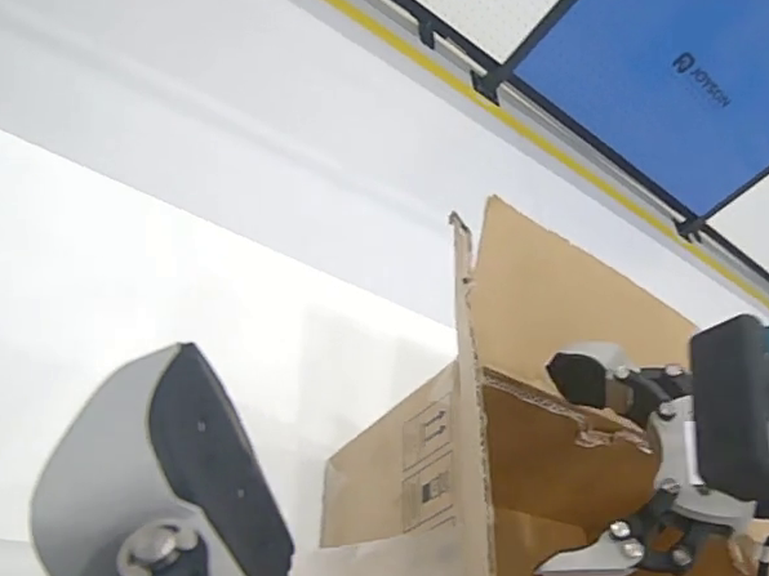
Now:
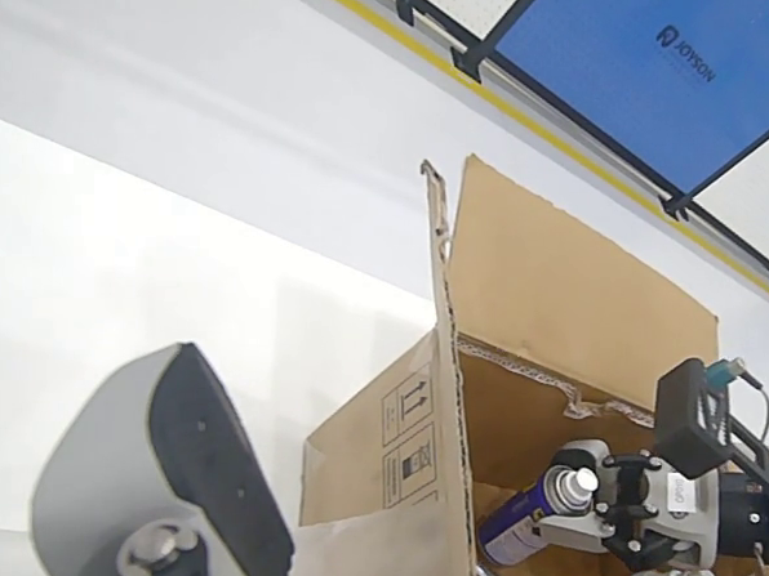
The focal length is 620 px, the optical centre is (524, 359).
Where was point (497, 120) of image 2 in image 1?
[514, 143]
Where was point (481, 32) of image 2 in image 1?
[501, 57]
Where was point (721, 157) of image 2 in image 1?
[735, 181]
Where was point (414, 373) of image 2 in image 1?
[435, 402]
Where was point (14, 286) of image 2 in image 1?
[61, 311]
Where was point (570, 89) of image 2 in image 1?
[587, 112]
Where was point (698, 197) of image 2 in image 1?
[712, 220]
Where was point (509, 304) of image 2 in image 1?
[525, 337]
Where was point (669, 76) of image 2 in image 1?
[684, 101]
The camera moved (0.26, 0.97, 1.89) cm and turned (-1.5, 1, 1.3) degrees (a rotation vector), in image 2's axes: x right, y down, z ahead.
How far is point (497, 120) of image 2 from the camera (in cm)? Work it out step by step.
Same point in image 1: (514, 143)
Lens distortion: small
Without the rotation = (514, 143) rotated by (1.5, -1, -1.3) degrees = (498, 125)
Parallax in y = 125 - 120 = 5 px, too small to triangulate
Depth by eye ≈ 240.8 cm
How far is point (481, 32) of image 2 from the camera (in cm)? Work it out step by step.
Same point in image 1: (501, 57)
Lens distortion: small
Without the rotation = (501, 57) rotated by (1.5, -1, -1.3) degrees = (483, 37)
Parallax in y = 37 - 32 = 5 px, too small to triangulate
Depth by eye ≈ 235.4 cm
